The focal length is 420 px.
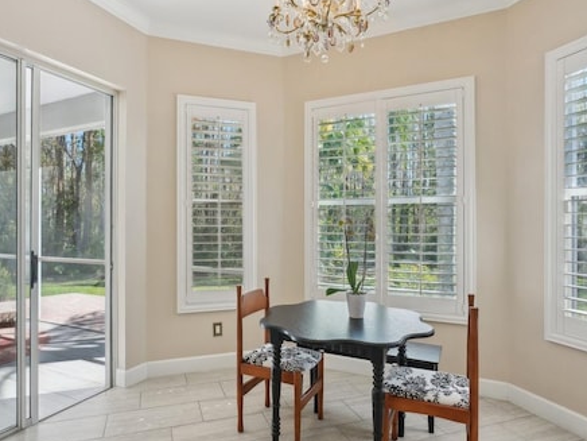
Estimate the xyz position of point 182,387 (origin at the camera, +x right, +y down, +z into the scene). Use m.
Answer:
(-0.89, 1.33, 3.33)

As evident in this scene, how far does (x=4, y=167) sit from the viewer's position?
252cm

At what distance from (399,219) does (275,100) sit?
162 centimetres

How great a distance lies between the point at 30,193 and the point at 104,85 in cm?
105

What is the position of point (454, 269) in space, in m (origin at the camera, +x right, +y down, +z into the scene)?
(1.25, 0.38, 3.32)

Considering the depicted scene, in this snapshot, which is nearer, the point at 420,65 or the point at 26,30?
the point at 26,30

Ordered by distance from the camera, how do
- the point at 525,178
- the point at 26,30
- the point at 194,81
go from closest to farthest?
the point at 26,30 < the point at 525,178 < the point at 194,81

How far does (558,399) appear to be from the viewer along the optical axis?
2.84 meters

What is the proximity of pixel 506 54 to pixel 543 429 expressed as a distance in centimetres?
260

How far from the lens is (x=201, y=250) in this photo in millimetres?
3718

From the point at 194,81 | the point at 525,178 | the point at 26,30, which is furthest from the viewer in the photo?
the point at 194,81

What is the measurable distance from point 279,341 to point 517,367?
1.90 metres

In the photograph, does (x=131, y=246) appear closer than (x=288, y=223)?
Yes

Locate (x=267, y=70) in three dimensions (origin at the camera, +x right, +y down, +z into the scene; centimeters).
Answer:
(-26, -142, 396)

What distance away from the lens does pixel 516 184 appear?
313 centimetres

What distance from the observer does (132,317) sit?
3.40 metres

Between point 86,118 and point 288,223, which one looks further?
point 288,223

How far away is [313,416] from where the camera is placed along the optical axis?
2919 mm

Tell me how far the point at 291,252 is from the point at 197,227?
3.00 ft

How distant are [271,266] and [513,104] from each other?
7.81 feet

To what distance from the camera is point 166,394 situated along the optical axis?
3193 millimetres

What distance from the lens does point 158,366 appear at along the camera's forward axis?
358 centimetres

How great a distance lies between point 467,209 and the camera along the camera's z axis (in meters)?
3.29
